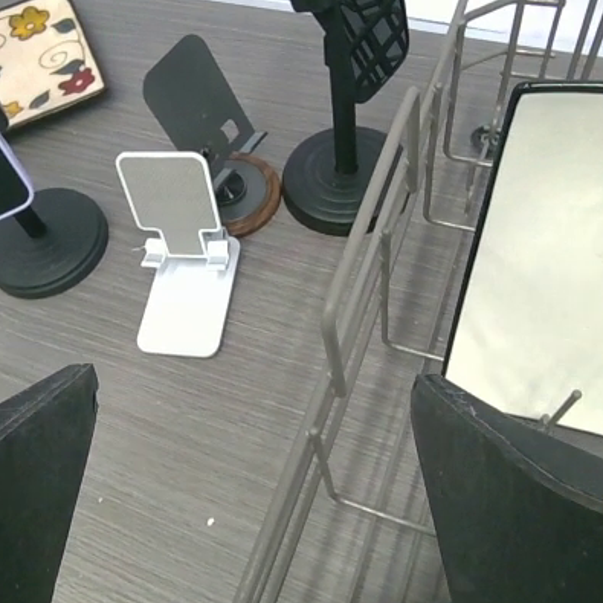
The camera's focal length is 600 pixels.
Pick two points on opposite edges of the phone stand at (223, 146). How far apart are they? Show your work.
True size ≈ 15.4 cm
Opposite edges: (166, 56), (270, 219)
Size in the image = √((270 - 166)² + (219 - 56)²) = 193 px
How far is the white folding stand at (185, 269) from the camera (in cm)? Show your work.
True size ≈ 14.9 cm
Opposite edges: (171, 153), (196, 356)
Size in the image = √((196 - 171)² + (356 - 153)²) = 205 px
Distance from the camera = focal length × true size / size in the image = 600 × 14.9 / 205 = 43.6 cm
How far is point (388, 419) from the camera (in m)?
0.408
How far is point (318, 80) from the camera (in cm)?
58.3
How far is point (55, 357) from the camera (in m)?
0.472
